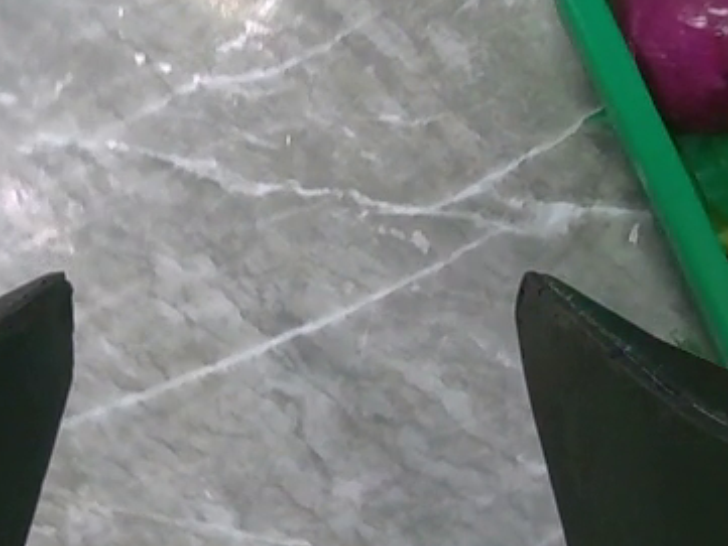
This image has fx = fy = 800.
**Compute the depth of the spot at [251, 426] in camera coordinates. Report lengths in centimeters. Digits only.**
32.9

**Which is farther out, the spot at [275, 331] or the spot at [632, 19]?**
spot at [275, 331]

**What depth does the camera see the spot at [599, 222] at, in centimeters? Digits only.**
31.8

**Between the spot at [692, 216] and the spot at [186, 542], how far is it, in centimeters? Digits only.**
23.4

